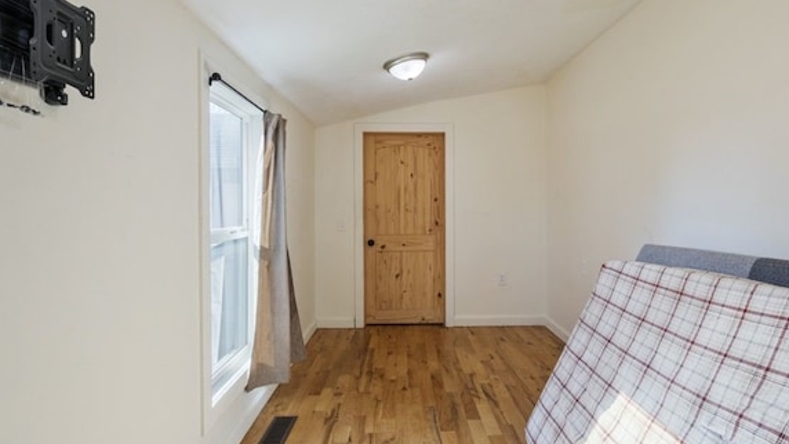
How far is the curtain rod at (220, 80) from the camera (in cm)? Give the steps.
Edges: (208, 79), (266, 110)
True span: about 30.8 cm
Span in pixels = sqrt((266 - 208)^2 + (110 - 79)^2) = 66 px
Focal length: about 370 px
Depth = focal length * true span / span in pixels = 370 * 30.8 / 66 = 172.7 cm
